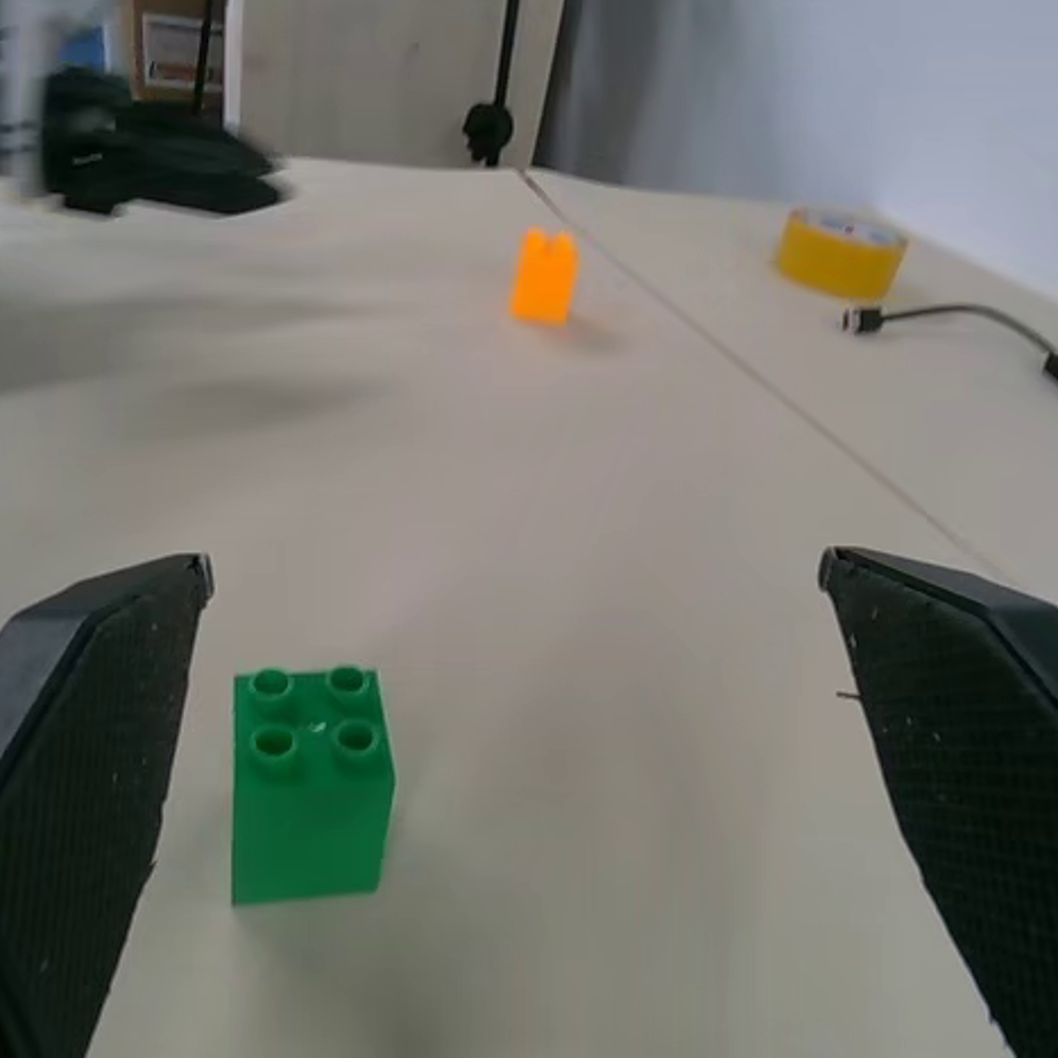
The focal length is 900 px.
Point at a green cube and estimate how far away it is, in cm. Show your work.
Location: (309, 780)
Edges: (313, 671), (313, 896)
Apparent size = 896 − 671 = 225 px
Real size ≈ 4.7 cm
Depth = focal length × real size ÷ apparent size = 900 × 4.7 ÷ 225 = 18.8 cm
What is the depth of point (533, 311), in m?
0.476
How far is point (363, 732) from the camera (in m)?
0.180
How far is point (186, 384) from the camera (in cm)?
36.0
